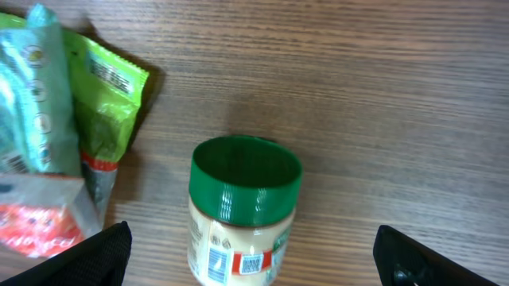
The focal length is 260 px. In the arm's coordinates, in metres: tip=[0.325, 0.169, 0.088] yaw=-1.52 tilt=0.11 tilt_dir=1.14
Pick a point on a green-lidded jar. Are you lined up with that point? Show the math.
Green-lidded jar: at (246, 170)
Going straight down, the gripper lands at: (259, 183)
Gap right in the picture ≈ -0.007 m
Gap up in the picture ≈ 0.001 m
Picture right, in the arm's axes = (cos(yaw), sin(yaw)) = (cos(-1.52), sin(-1.52)) = (0.051, -0.999)
Picture up, in the arm's axes = (-sin(yaw), cos(yaw)) = (0.999, 0.051)
Move = gap right × picture right + gap up × picture up = -0.007 × (0.051, -0.999) + 0.001 × (0.999, 0.051) = (0.001, 0.007) m
New position = tip + move = (0.325, 0.169) + (0.001, 0.007) = (0.326, 0.176) m
Distance to move = √(0.001² + 0.007²) = 0.007 m
Lined up (within 0.02 m)? 0.007 < 0.02, so yes
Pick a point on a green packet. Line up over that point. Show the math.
Green packet: at (106, 79)
Going straight down, the gripper lands at: (259, 183)
Gap right in the picture ≈ -0.107 m
Gap up in the picture ≈ 0.043 m
Picture right, in the arm's axes = (cos(yaw), sin(yaw)) = (cos(-1.52), sin(-1.52)) = (0.051, -0.999)
Picture up, in the arm's axes = (-sin(yaw), cos(yaw)) = (0.999, 0.051)
Move = gap right × picture right + gap up × picture up = -0.107 × (0.051, -0.999) + 0.043 × (0.999, 0.051) = (0.037, 0.109) m
New position = tip + move = (0.325, 0.169) + (0.037, 0.109) = (0.362, 0.278) m
Distance to move = √(0.037² + 0.109²) = 0.115 m
Lined up already (within 0.02 m)? 0.115 ≥ 0.02, so no
